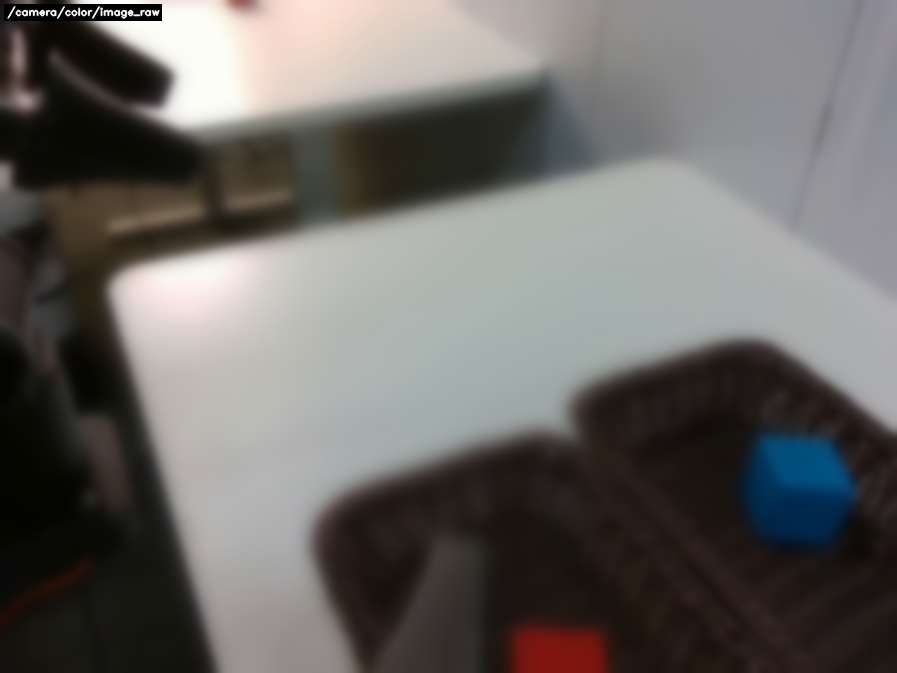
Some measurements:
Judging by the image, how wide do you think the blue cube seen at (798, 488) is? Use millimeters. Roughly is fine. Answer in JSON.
{"value_mm": 73}
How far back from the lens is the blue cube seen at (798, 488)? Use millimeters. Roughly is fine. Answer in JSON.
{"value_mm": 541}
